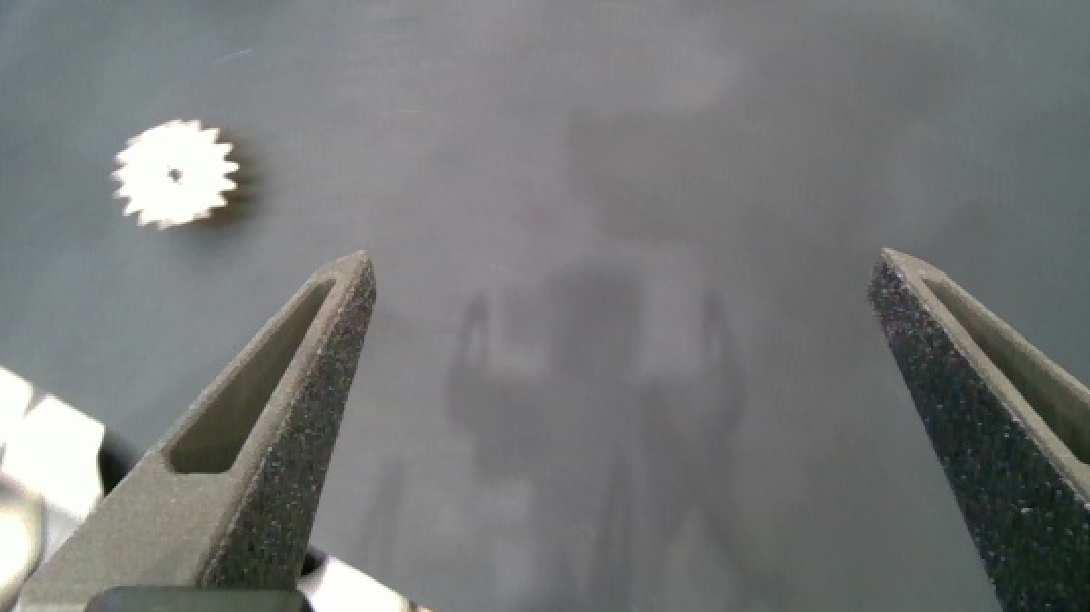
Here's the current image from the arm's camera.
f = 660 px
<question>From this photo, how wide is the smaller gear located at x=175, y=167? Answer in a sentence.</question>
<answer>The span of the smaller gear located at x=175, y=167 from edge to edge is 41 millimetres.</answer>
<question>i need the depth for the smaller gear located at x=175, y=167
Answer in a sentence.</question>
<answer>The smaller gear located at x=175, y=167 lies at roughly 271 millimetres from the camera.</answer>
